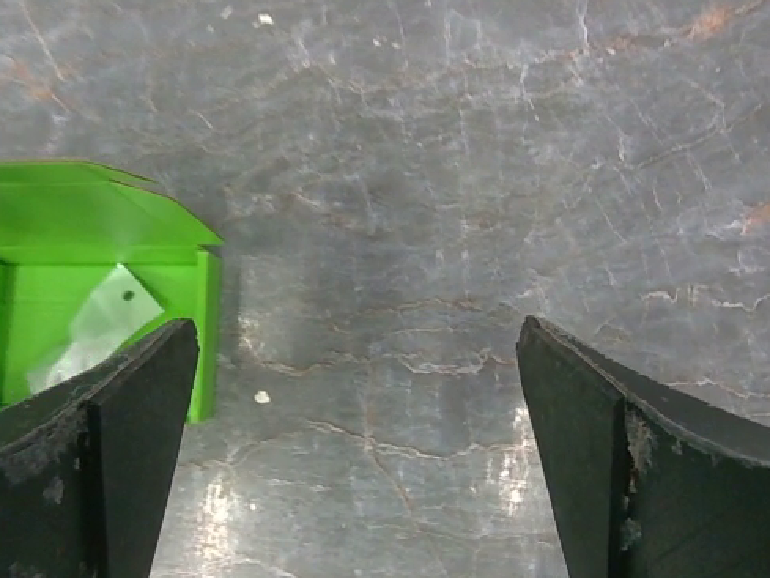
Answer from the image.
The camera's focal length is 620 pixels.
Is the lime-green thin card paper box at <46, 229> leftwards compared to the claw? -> Yes
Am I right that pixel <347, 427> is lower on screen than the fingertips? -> Yes
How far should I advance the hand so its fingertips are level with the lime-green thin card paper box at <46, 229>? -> 106 millimeters
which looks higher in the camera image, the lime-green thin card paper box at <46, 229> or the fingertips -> The lime-green thin card paper box at <46, 229>
